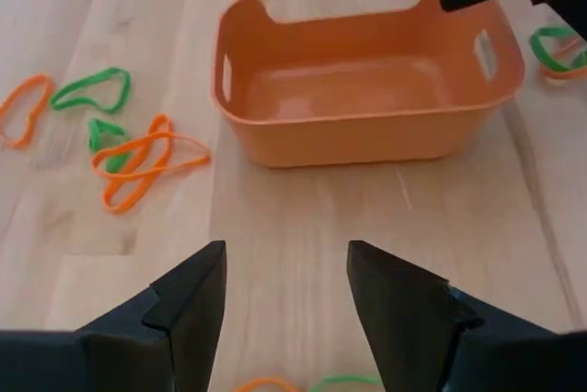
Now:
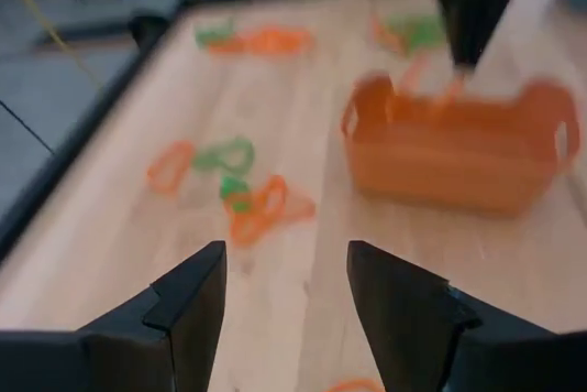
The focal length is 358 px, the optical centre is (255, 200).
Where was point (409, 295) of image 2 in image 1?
on the gripper
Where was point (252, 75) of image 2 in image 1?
out of view
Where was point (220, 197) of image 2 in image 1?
[90, 148]
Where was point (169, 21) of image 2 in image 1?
out of view
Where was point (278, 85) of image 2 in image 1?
out of view
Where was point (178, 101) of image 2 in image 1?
[30, 16]
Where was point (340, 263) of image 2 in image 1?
[241, 227]
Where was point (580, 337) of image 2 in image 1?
on the gripper
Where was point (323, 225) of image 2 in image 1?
[221, 178]
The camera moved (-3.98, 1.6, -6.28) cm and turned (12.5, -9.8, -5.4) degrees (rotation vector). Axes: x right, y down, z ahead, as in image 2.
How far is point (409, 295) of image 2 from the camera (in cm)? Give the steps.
In image 1: it moves with the camera, so can't triangulate
Estimated depth ≈ 7.2 cm
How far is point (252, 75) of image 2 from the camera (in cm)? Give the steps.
In image 1: out of view, so can't triangulate
Estimated depth ≈ 47.3 cm
